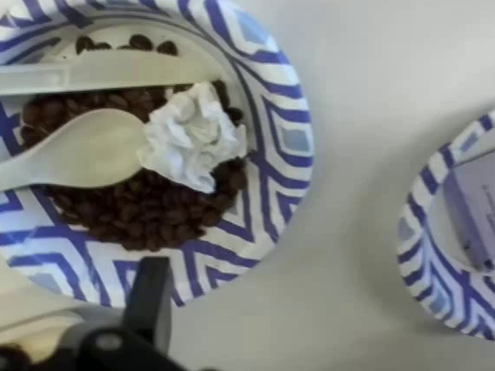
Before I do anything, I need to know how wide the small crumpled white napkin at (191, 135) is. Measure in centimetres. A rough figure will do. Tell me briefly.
About 4 cm across.
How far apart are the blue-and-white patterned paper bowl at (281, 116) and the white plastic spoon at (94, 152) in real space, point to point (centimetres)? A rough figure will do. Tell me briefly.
Around 8 cm.
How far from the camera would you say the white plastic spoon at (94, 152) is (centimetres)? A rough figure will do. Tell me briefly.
Estimated at 28 cm.
